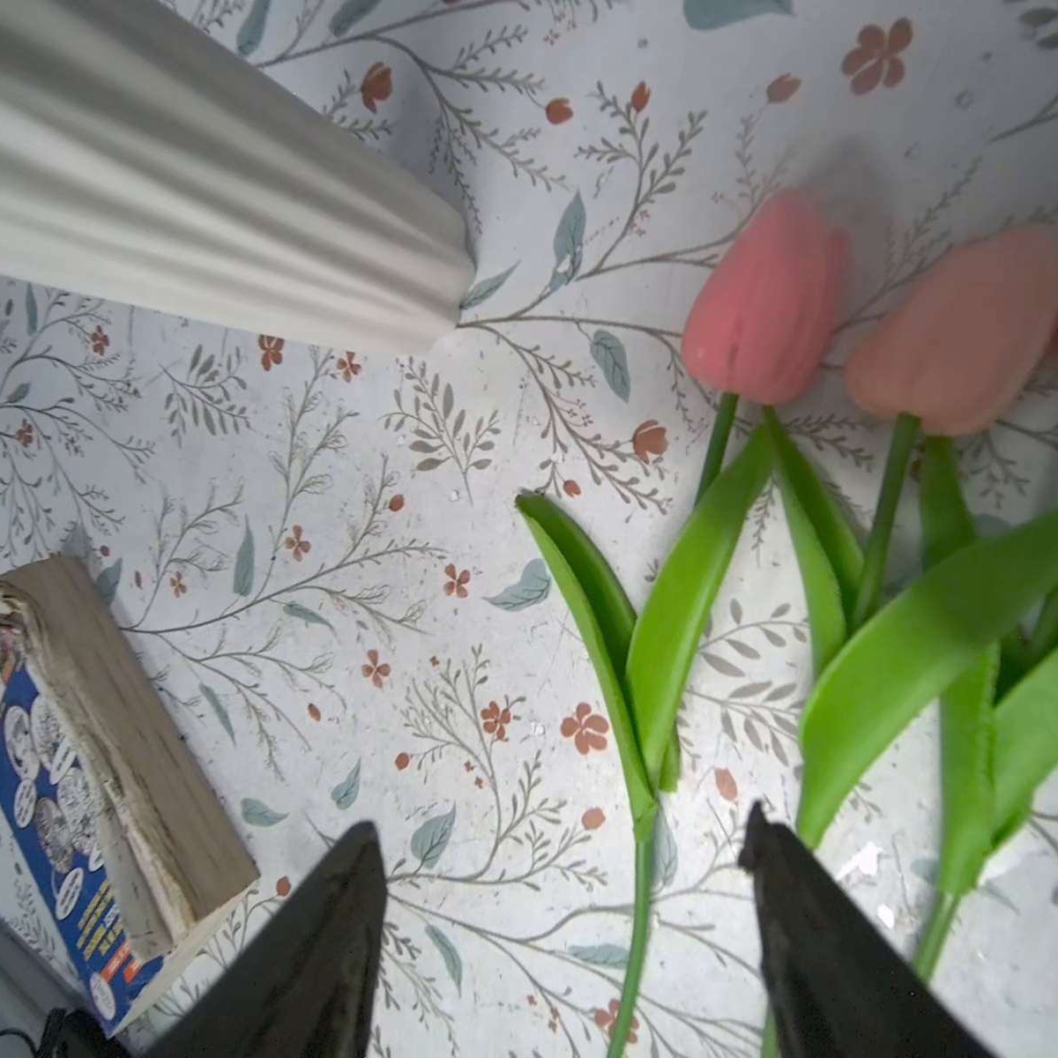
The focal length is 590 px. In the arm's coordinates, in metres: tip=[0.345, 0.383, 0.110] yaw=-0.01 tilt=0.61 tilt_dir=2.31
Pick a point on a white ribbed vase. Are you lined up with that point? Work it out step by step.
White ribbed vase: at (121, 183)
Where the gripper would land if it went straight down: (715, 687)
Offset right in the picture ≈ -0.086 m
Offset up in the picture ≈ 0.108 m
Picture right, in the arm's axes = (cos(yaw), sin(yaw)) = (cos(-0.01), sin(-0.01)) = (1.000, -0.010)
Picture up, in the arm's axes = (-sin(yaw), cos(yaw)) = (0.010, 1.000)
Move = offset right × picture right + offset up × picture up = -0.086 × (1.000, -0.010) + 0.108 × (0.010, 1.000) = (-0.085, 0.109) m
Target = tip + move = (0.345, 0.383) + (-0.085, 0.109) = (0.260, 0.492) m
Length of the move = √((-0.085)² + 0.109²) = 0.138 m
Lined up (within 0.02 m)? 0.138 ≥ 0.02, so no
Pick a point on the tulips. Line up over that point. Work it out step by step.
Tulips: at (762, 301)
Where the gripper would land if it went straight down: (715, 687)
Offset right in the picture ≈ 0.018 m
Offset up in the picture ≈ 0.097 m
Picture right, in the arm's axes = (cos(yaw), sin(yaw)) = (cos(-0.01), sin(-0.01)) = (1.000, -0.010)
Picture up, in the arm's axes = (-sin(yaw), cos(yaw)) = (0.010, 1.000)
Move = offset right × picture right + offset up × picture up = 0.018 × (1.000, -0.010) + 0.097 × (0.010, 1.000) = (0.019, 0.097) m
Target = tip + move = (0.345, 0.383) + (0.019, 0.097) = (0.364, 0.480) m
Length of the move = √(0.019² + 0.097²) = 0.099 m
Lined up before the move (within 0.02 m)? 0.099 ≥ 0.02, so no
